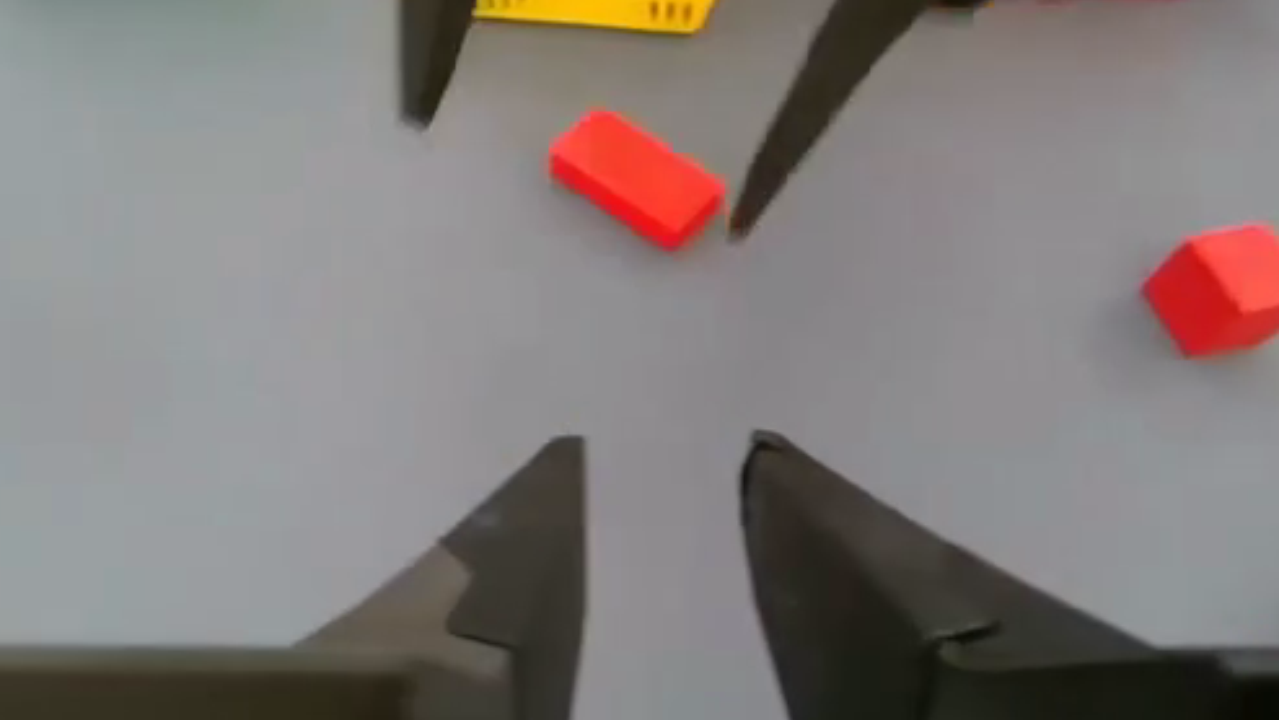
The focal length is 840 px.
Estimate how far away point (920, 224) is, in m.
0.308
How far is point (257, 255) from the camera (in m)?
0.303
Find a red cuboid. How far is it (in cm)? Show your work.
Pixel: (633, 174)
Edges: (565, 132), (704, 222)
Apparent size = √((704 − 565)² + (222 − 132)²) = 166 px
Actual size ≈ 6.4 cm
Distance from the camera = focal length × actual size / apparent size = 840 × 6.4 / 166 = 32.4 cm
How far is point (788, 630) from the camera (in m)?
0.087
